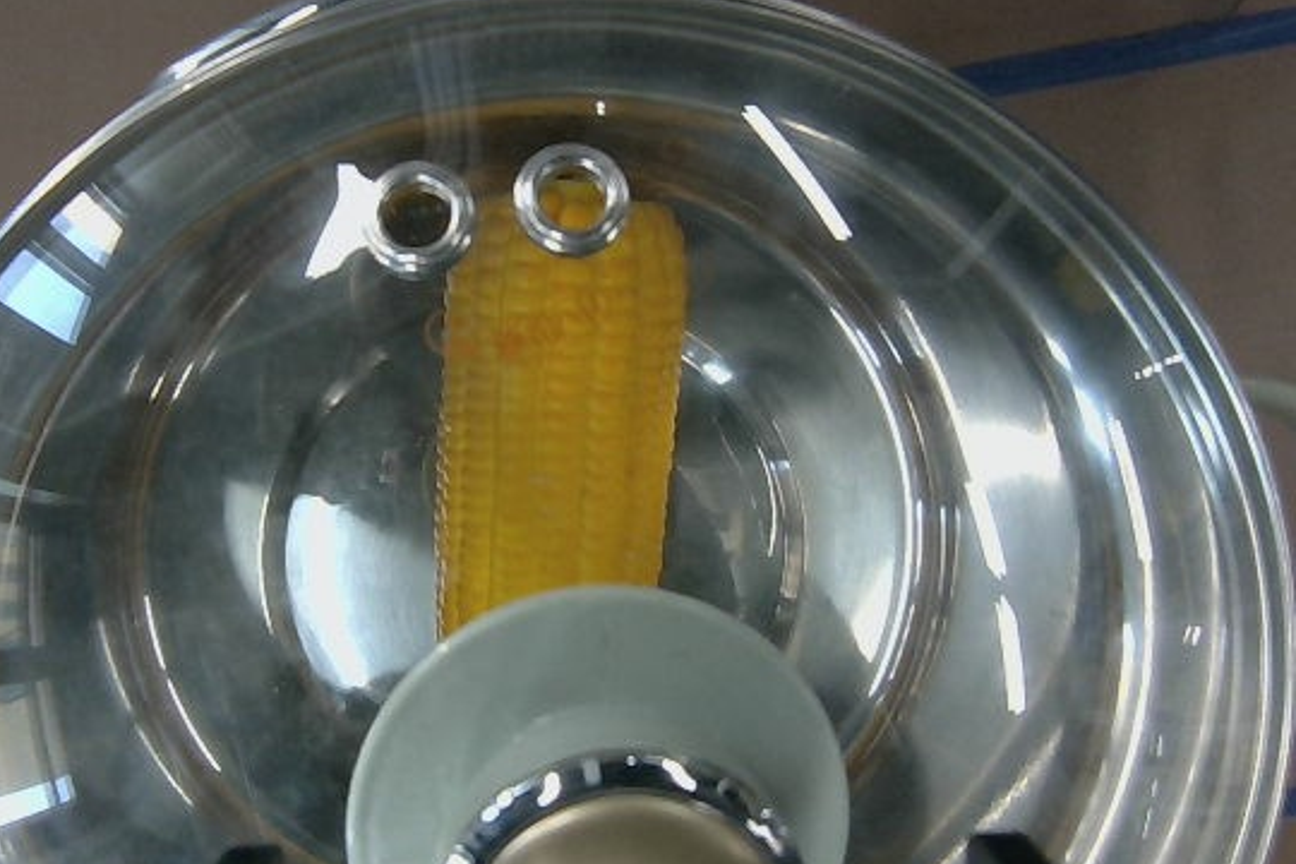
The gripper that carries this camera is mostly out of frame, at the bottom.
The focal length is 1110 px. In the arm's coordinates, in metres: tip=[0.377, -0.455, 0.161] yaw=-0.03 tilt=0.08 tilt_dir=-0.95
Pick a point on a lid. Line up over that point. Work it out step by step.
Lid: pixel (135, 589)
Where the gripper would land: (617, 860)
Error right in the image: about -0.092 m
Error up in the image: about 0.020 m
Image right, in the arm's axes = (cos(yaw), sin(yaw)) = (cos(-0.03), sin(-0.03)) = (1.000, -0.030)
Image up, in the arm's axes = (-sin(yaw), cos(yaw)) = (0.030, 1.000)
Move = error right * image right + error up * image up = -0.092 * (1.000, -0.030) + 0.020 * (0.030, 1.000) = (-0.091, 0.023) m
New position = tip + move = (0.377, -0.455) + (-0.091, 0.023) = (0.286, -0.432) m
Distance to move = sqrt((-0.091)^2 + 0.023^2) = 0.094 m
Lined up before moving (within 0.02 m)? 0.094 >= 0.02, so no
